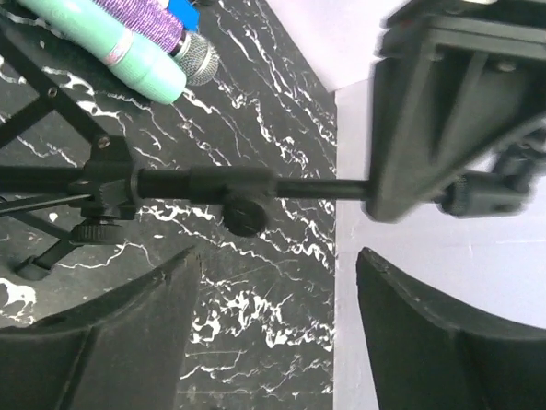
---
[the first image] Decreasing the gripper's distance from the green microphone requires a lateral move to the left.
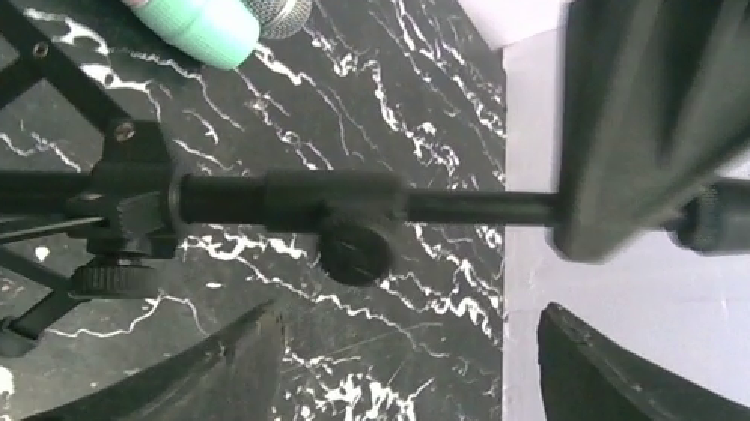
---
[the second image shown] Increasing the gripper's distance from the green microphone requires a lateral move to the right.
